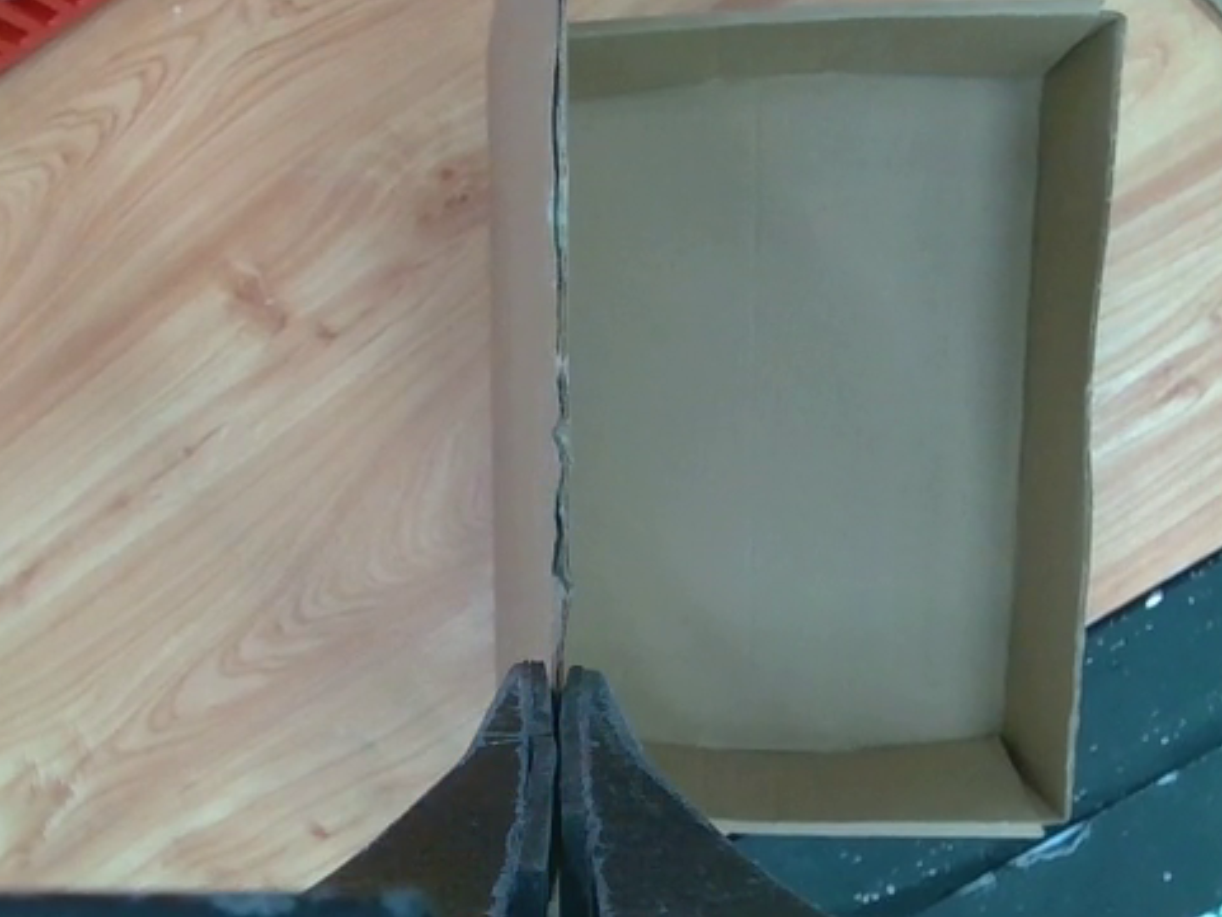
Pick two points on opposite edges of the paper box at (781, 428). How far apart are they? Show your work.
Physical size ≈ 27.5 cm
Edges: (756, 826), (809, 12)
Apparent size = √((809 − 756)² + (826 − 12)²) = 816 px
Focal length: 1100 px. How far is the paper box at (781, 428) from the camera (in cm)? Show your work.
Depth = focal length × physical size / apparent size = 1100 × 27.5 / 816 = 37.1 cm
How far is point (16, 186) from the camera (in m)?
0.448
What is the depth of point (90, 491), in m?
0.460
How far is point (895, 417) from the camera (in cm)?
41.7
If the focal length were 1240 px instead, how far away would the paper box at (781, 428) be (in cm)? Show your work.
Depth = focal length × physical size / apparent size = 1240 × 27.5 / 816 = 41.8 cm
